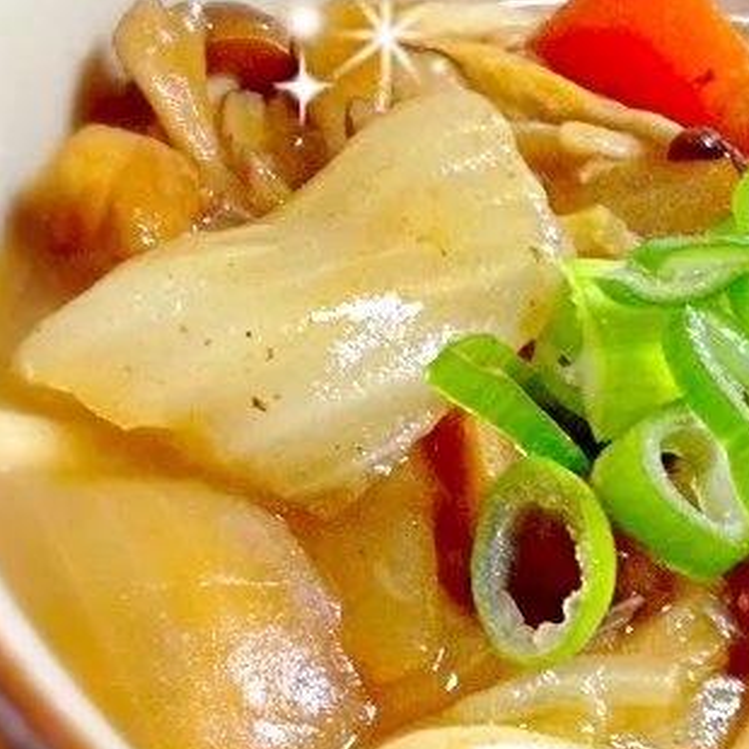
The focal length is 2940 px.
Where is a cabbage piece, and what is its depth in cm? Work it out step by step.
Location: (317, 305)
Opposite edges: (95, 411), (544, 194)
Span in the image = √((544 − 95)² + (411 − 194)²) = 499 px
True span ≈ 3.8 cm
Depth = focal length × true span / span in the image = 2940 × 3.8 / 499 = 22.4 cm
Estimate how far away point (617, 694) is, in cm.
22.6
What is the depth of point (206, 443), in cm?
22.2
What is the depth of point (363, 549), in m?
0.226
